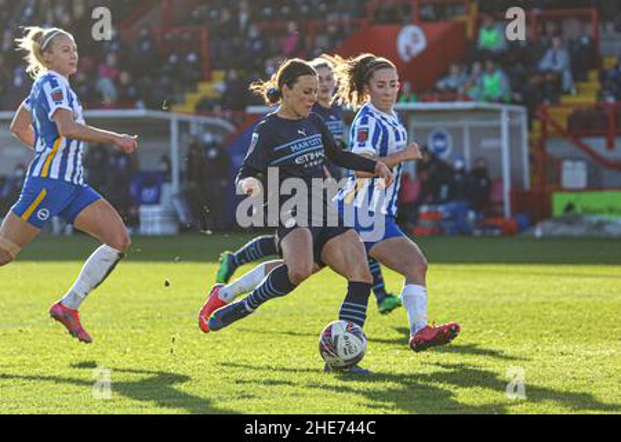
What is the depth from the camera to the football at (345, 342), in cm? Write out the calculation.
Edge pixels: (343, 320), (343, 371)
Actual size across the line of sight ≈ 29.6 cm
Size in the image = 371 − 320 = 51 px
Focal length ≈ 1340 px
Distance = focal length × actual size ÷ size in the image = 1340 × 29.6 ÷ 51 = 777.7 cm
